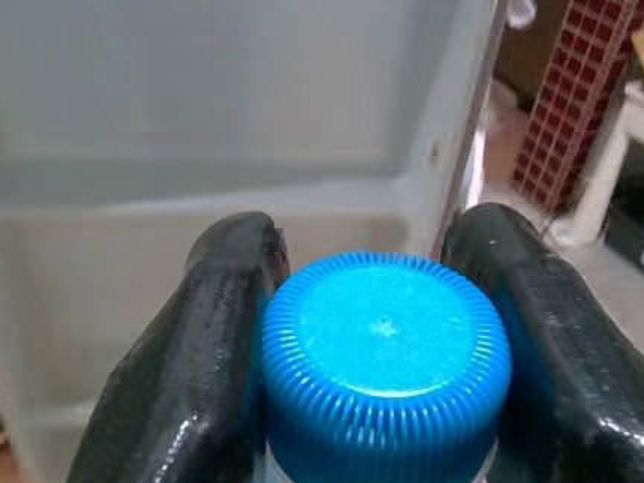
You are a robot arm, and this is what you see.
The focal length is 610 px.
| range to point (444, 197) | 478 mm |
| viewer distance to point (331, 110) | 483 mm |
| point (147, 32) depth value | 424 mm |
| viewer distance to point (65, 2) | 398 mm |
